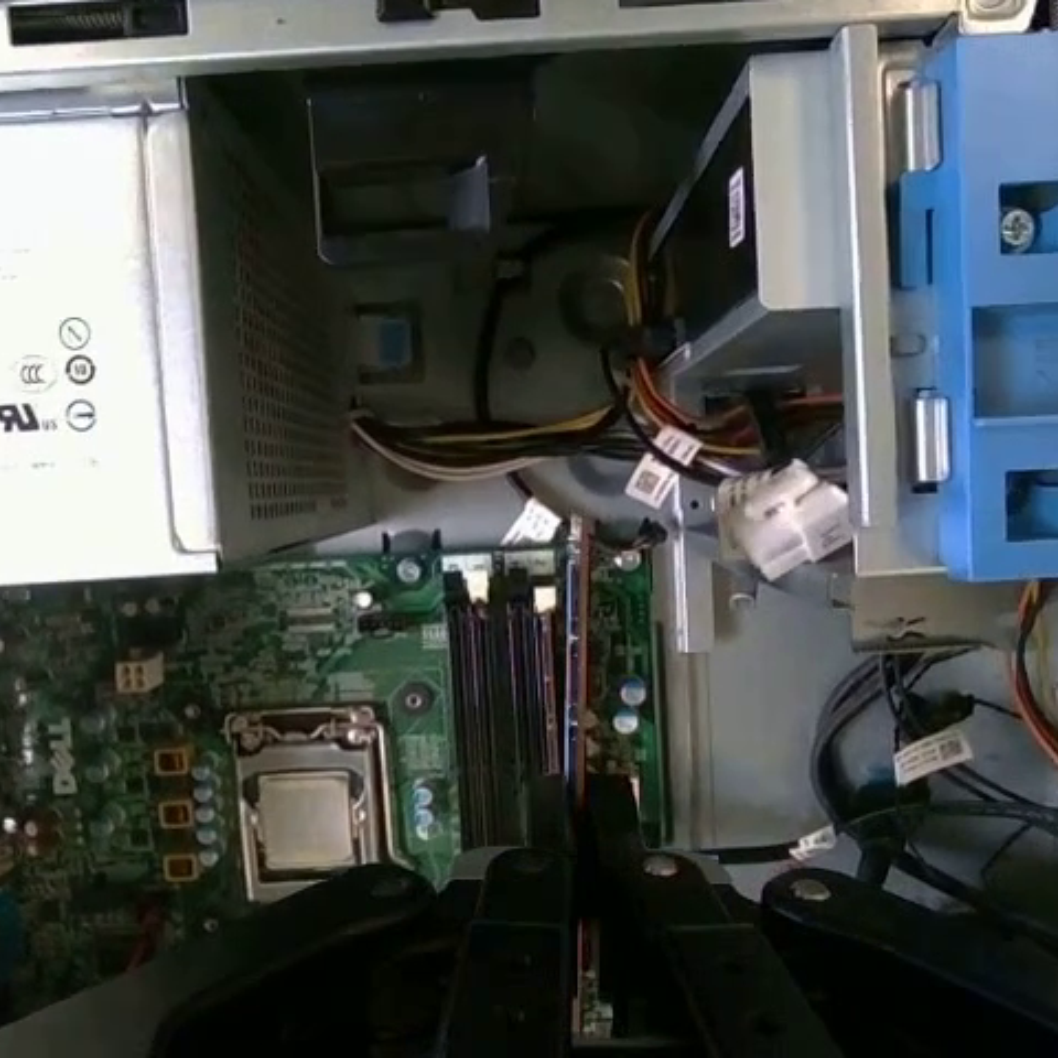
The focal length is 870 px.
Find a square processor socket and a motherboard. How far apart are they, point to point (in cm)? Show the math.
Square processor socket: pixel (314, 770), depth: about 29.0 cm
Motherboard: pixel (162, 759), depth: about 28.9 cm
Gap across the image: about 5.1 cm
Depth gap = 29.0 - 28.9 = 0.1 cm
Distance = sqrt(gap across the image^2 + depth gap^2) = sqrt(5.1^2 + 0.1^2) = 5.1 cm
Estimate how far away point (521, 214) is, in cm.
28.6
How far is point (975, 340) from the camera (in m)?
0.14
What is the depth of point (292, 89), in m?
0.15
